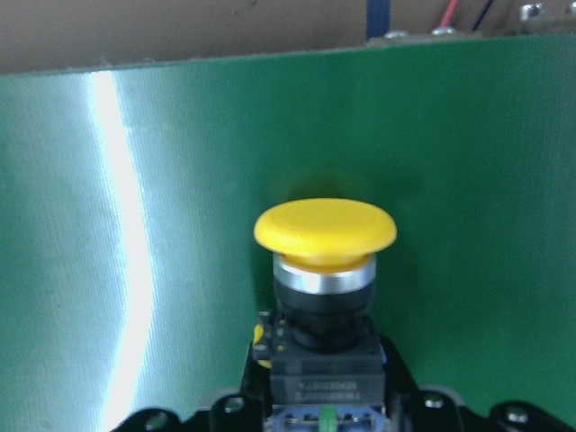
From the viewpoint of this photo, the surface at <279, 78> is 0.131 m away.
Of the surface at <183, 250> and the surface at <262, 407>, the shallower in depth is the surface at <262, 407>.
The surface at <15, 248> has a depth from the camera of 0.149 m.
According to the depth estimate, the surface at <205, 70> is 0.130 m from the camera.
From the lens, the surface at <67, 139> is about 0.138 m away.
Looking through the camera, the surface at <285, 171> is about 0.138 m away.
